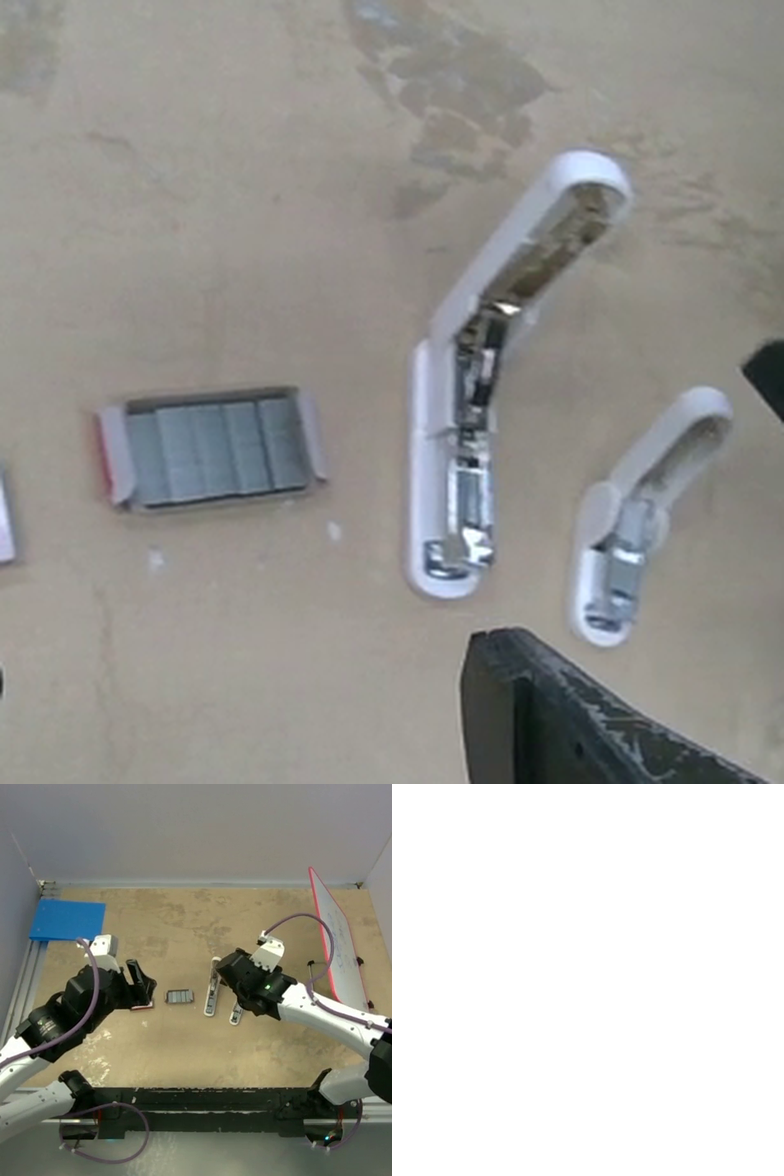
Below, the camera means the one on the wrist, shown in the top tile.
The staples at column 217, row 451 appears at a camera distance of 15.8 inches.
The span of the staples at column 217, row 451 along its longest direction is 3.1 inches.
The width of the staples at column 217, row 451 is 1.5 inches.
